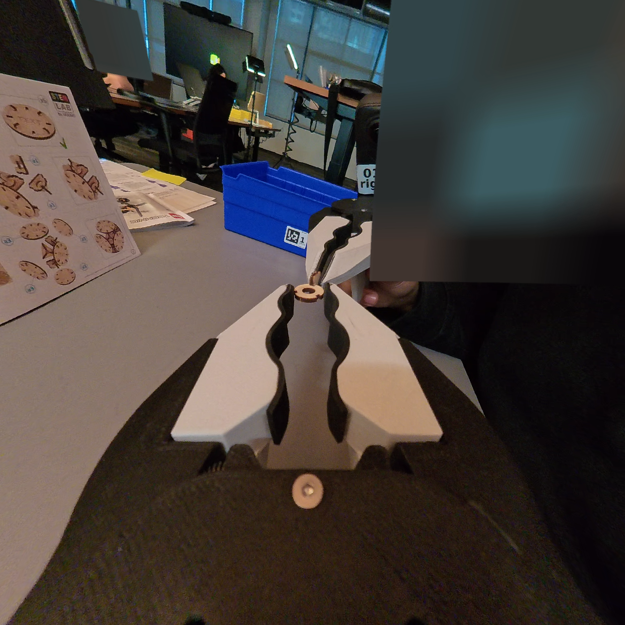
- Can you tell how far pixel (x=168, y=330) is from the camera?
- The distance between the lens and pixel (x=168, y=330) is 25.4 cm.
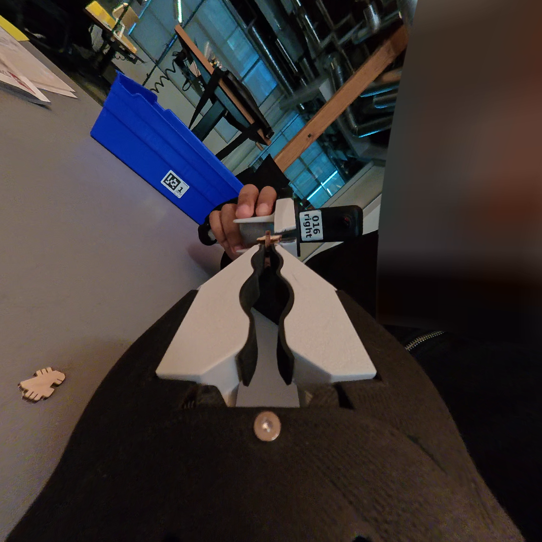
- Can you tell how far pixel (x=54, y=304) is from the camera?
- The distance between the lens and pixel (x=54, y=304) is 14.9 cm.
